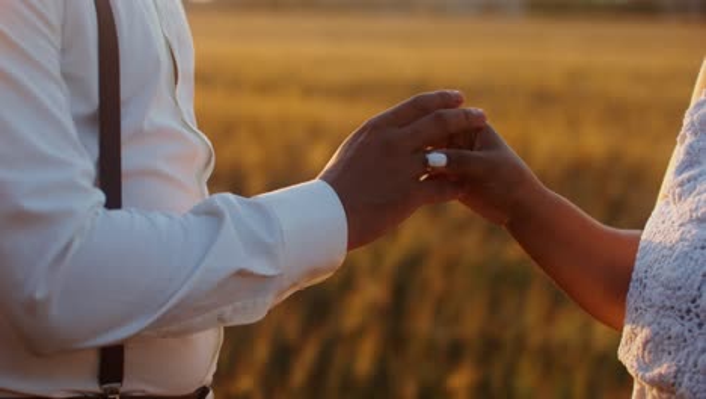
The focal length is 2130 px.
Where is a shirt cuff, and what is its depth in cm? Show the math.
Location: (308, 233)
Edge pixels: (308, 182), (310, 284)
Size in pixels = sqrt((310 - 308)**2 + (284 - 182)**2) = 102 px
Actual size ~ 9.5 cm
Depth = focal length * actual size / size in pixels = 2130 * 9.5 / 102 = 198.4 cm
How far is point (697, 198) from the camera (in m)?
2.193
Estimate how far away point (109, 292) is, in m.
1.875
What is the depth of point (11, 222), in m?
1.846
